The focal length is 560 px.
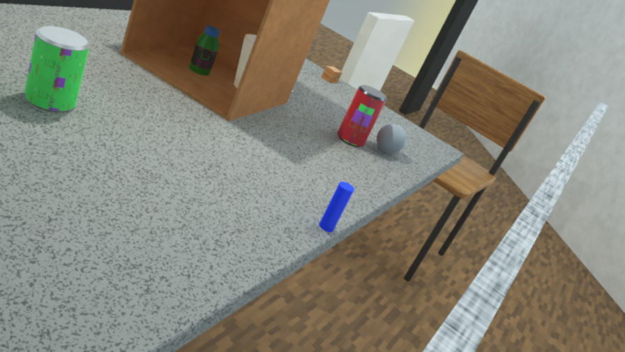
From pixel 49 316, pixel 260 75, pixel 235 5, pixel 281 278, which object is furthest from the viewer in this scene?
pixel 235 5

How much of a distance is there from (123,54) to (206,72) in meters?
0.172

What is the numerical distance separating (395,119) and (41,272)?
1094 millimetres

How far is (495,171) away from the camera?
243.0 centimetres

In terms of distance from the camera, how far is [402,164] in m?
1.250

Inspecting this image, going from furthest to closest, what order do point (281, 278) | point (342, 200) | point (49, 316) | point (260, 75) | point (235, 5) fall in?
1. point (235, 5)
2. point (260, 75)
3. point (342, 200)
4. point (281, 278)
5. point (49, 316)

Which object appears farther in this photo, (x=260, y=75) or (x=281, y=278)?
(x=260, y=75)

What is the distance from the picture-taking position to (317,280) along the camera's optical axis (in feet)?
6.834

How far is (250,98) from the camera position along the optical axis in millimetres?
1108

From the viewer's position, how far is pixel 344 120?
3.993 ft

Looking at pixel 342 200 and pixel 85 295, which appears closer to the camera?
pixel 85 295

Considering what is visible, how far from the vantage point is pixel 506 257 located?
38.8cm

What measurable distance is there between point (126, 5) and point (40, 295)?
2.141 m

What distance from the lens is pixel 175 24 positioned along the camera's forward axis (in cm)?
124.2

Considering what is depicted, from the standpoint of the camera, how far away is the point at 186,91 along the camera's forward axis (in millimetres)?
1101

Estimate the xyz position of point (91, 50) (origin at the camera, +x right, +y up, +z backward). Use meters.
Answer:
(-0.434, 0.245, -1.101)

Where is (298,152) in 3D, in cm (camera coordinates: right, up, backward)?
(-2.8, 4.5, -108.3)

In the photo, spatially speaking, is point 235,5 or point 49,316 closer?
point 49,316

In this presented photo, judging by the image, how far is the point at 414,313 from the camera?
2.152 metres

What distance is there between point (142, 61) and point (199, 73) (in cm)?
12.2

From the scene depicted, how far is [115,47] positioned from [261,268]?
2.204 feet

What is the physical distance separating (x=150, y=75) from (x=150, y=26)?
128mm

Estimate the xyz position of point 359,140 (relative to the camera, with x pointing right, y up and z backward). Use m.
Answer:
(0.102, 0.076, -1.217)
